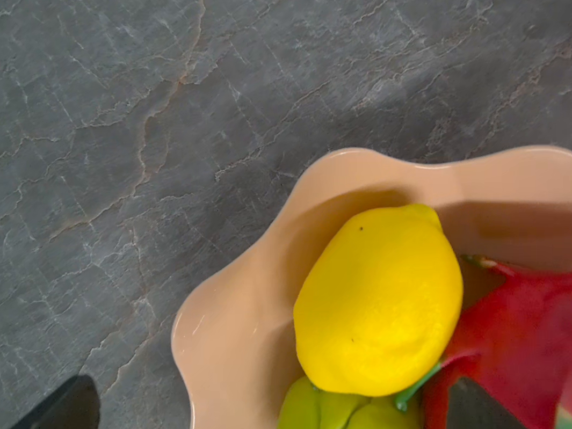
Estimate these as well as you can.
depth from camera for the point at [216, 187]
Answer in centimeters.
23.3
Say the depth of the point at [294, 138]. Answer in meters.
0.231
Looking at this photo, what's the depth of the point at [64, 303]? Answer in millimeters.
239
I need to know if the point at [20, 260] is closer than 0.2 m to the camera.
nope
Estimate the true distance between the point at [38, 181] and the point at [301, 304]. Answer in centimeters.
20.5
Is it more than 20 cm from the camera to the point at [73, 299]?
yep
